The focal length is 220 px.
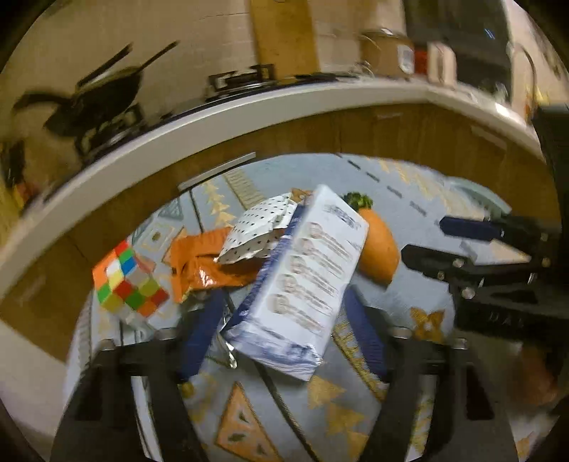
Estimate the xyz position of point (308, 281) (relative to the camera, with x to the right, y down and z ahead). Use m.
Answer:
(0.015, 0.028, 0.131)

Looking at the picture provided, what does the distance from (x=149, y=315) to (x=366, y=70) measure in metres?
1.09

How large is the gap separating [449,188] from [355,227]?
235 millimetres

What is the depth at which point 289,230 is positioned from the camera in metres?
0.14

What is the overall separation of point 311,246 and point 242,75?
0.60m

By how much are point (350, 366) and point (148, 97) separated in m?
0.93

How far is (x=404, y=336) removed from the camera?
0.07 metres

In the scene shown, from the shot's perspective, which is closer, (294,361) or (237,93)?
(294,361)

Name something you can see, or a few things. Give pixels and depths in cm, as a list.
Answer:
- dotted white paper (260, 226): 19.0 cm
- orange wrapper (199, 262): 18.5 cm
- colourful puzzle cube (124, 280): 14.8 cm

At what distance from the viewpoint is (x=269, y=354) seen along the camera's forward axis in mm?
104

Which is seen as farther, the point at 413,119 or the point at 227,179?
the point at 413,119

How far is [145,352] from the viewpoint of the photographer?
6.4cm

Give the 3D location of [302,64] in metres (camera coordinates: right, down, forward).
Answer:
(0.085, -0.797, 0.790)

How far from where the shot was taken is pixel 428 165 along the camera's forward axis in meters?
0.70

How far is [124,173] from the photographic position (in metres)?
0.25

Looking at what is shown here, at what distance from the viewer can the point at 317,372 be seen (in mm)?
134

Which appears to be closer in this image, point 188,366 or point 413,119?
point 188,366

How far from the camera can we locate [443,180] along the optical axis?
0.29 meters
